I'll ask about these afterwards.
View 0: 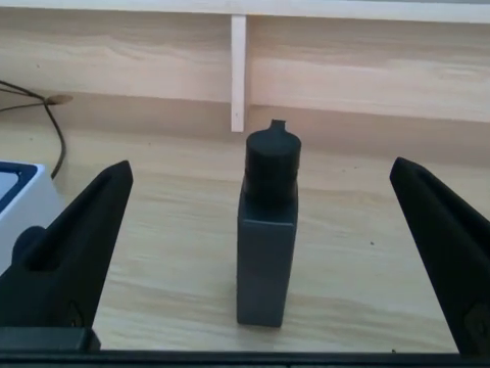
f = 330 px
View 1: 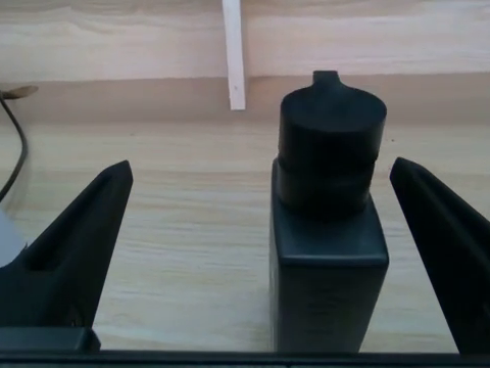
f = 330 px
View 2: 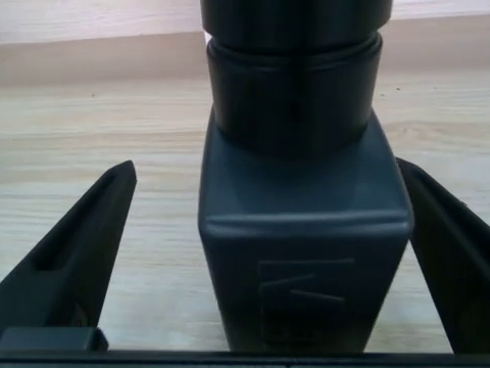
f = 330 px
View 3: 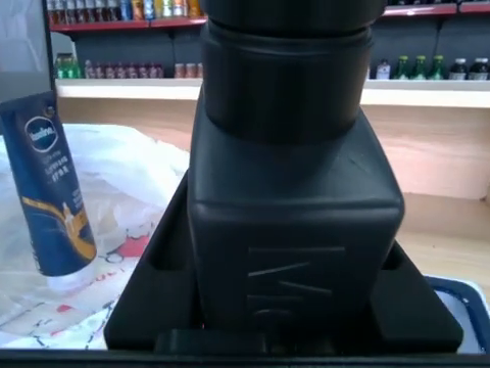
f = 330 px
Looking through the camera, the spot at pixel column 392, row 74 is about 180 cm away.
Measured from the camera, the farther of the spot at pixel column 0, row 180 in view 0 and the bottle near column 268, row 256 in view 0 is the spot at pixel column 0, row 180 in view 0.
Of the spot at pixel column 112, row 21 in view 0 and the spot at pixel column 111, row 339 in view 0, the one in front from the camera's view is the spot at pixel column 111, row 339 in view 0.
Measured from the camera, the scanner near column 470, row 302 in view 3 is 23 cm away.
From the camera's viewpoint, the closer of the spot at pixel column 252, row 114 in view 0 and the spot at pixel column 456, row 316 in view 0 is the spot at pixel column 456, row 316 in view 0.
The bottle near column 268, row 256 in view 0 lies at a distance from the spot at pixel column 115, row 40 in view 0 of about 50 cm.
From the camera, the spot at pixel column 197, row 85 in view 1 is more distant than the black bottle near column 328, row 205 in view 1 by 36 cm.
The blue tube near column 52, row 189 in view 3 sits 30 cm from the camera.
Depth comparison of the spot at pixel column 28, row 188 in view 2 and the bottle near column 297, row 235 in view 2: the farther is the spot at pixel column 28, row 188 in view 2.
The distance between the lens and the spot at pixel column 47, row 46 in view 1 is 48 cm.
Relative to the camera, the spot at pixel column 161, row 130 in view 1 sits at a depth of 37 cm.
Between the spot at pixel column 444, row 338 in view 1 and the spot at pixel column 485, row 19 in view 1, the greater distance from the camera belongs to the spot at pixel column 485, row 19 in view 1.
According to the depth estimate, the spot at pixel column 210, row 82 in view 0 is 56 cm from the camera.
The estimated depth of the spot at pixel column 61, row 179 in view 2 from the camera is 23 cm.
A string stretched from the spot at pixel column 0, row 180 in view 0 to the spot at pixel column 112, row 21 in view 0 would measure 36 cm.
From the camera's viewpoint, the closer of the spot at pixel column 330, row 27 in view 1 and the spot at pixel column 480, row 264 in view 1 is the spot at pixel column 480, row 264 in view 1.
